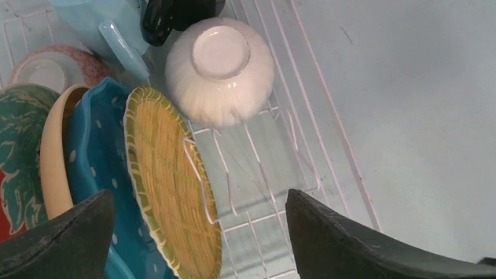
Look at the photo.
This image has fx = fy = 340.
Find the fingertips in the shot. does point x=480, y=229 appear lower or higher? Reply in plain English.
In the shot, point x=480, y=229 appears lower than the fingertips.
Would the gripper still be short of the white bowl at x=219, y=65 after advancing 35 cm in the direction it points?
No
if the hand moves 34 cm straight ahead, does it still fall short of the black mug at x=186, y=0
No
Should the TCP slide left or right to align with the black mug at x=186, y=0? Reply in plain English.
I'd say left.
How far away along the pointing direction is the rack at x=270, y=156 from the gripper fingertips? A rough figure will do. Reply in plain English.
Roughly 17 cm ahead of the tips.
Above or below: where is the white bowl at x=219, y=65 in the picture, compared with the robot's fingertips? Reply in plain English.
In the picture, the white bowl at x=219, y=65 is above the robot's fingertips.
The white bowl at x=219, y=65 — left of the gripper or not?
No
